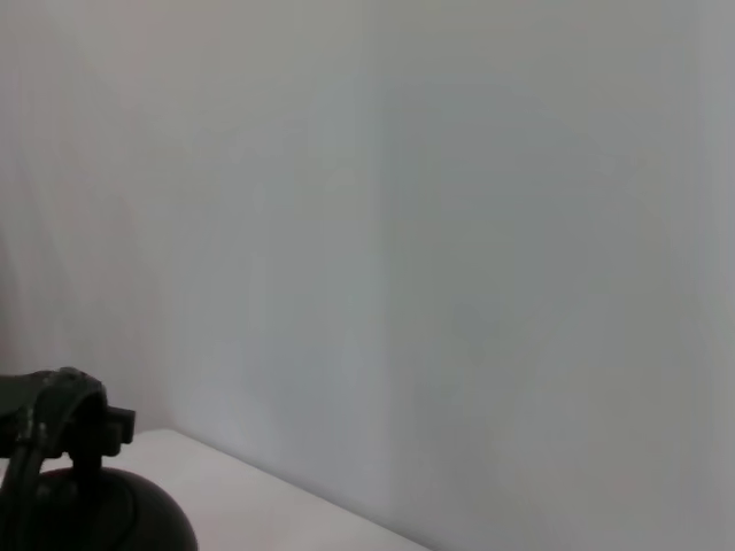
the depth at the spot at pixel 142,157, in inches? Estimated at 31.5 in.
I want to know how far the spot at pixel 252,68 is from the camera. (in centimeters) Its depth is about 61.5 cm.
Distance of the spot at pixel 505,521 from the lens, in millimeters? Looks like 504 mm.
